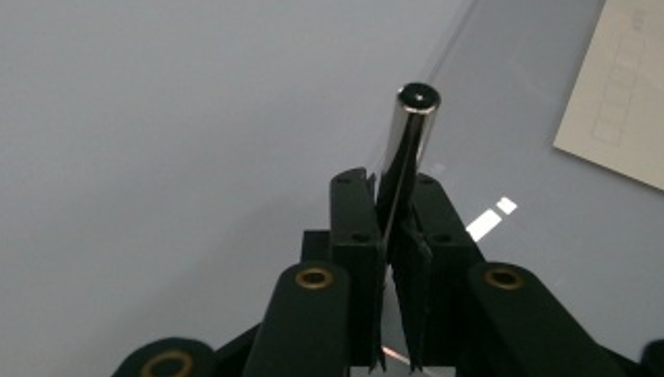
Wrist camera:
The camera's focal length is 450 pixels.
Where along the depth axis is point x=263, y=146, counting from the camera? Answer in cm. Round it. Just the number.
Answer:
15
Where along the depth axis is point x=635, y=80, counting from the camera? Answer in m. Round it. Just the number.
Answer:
0.16
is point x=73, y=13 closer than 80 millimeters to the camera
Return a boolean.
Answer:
False
